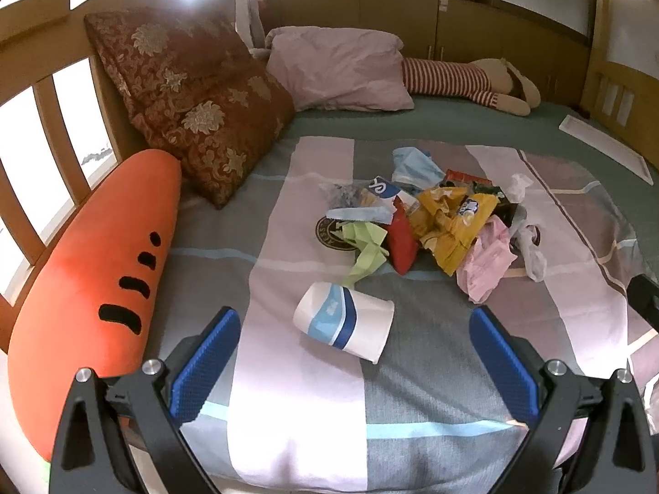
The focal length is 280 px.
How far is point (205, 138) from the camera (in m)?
0.414
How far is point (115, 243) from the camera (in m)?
0.228
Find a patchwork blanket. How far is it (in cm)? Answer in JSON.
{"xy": [419, 429], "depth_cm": 20.6}
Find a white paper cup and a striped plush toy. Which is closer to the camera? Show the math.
White paper cup: at (343, 318), depth ≈ 24.1 cm
Striped plush toy: at (490, 82), depth ≈ 93.1 cm
Depths: 24.1 < 93.1
Closer: white paper cup
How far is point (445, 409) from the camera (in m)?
0.218
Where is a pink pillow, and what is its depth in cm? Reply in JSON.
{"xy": [328, 67], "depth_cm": 78.3}
